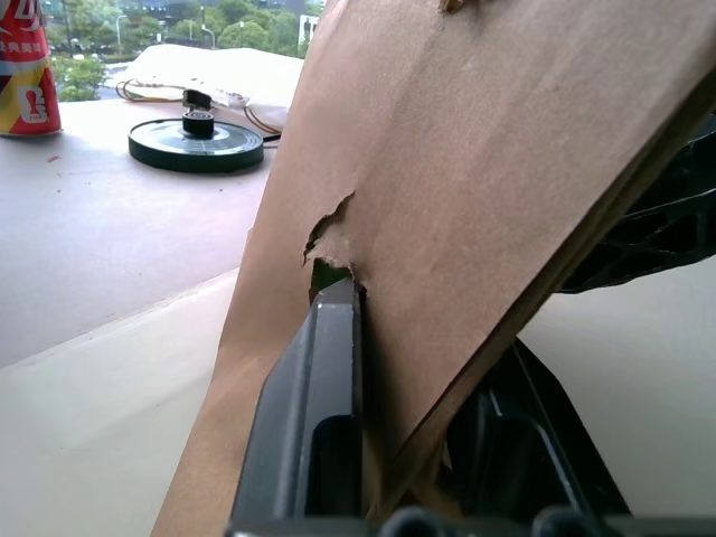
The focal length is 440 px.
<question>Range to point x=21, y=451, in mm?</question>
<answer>The camera is 135 mm from point x=21, y=451.</answer>
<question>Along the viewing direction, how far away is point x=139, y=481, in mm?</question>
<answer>126 mm from the camera.</answer>
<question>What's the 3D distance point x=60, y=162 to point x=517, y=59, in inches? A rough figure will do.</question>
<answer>Close to 15 in.</answer>
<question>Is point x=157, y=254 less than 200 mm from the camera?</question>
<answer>no</answer>
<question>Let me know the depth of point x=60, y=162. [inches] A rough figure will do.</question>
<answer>14 in from the camera.</answer>
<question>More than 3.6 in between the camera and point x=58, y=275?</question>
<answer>yes</answer>
